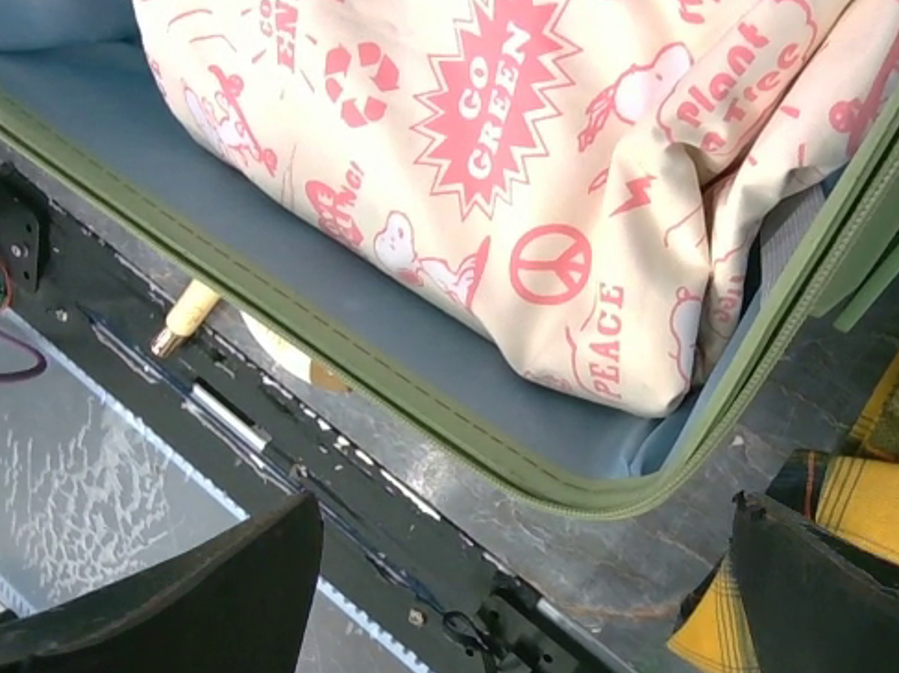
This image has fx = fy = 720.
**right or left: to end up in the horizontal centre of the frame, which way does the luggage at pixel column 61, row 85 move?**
right

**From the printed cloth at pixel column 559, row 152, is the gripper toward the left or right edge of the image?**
left

